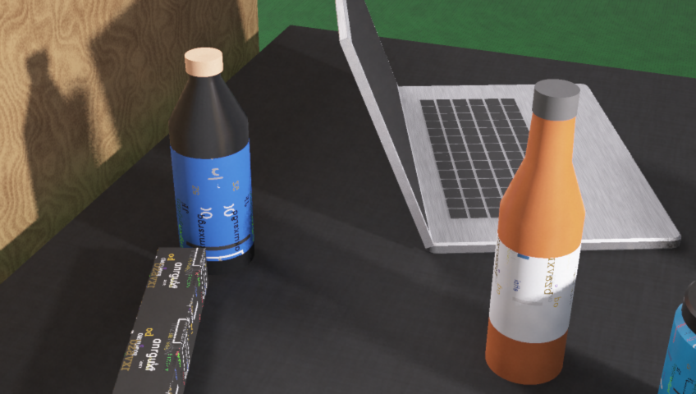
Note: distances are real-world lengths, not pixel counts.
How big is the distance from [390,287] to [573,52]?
2.261 meters

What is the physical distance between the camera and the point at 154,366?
2.317 ft

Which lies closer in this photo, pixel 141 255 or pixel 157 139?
pixel 141 255

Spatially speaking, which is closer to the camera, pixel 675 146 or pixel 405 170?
pixel 405 170

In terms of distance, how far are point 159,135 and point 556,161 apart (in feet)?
2.144

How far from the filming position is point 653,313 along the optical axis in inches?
32.53

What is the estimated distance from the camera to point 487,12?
3252 millimetres

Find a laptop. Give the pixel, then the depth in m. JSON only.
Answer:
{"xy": [483, 150], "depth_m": 1.048}

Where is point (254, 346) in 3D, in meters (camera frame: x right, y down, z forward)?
(-0.075, 0.119, 0.785)

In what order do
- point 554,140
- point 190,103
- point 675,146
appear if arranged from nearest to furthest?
point 554,140
point 190,103
point 675,146

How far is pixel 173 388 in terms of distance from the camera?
2.284ft

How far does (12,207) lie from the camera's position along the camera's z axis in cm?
94.6

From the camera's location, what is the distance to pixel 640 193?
97.4 cm

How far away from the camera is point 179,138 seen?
810 millimetres

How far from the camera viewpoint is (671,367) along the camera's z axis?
2.122ft

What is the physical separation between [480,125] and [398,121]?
0.144m

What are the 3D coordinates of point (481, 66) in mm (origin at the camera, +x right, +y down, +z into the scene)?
(172, -169, 1277)

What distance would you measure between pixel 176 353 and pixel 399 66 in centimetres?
65.0
